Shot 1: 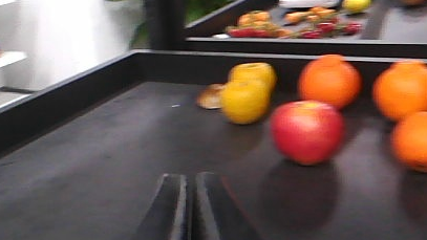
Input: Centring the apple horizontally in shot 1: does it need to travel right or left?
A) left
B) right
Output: A) left
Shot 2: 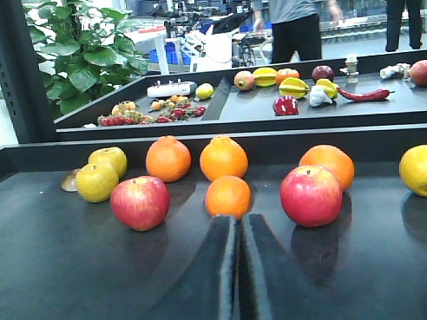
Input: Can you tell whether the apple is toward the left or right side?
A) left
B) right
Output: A) left
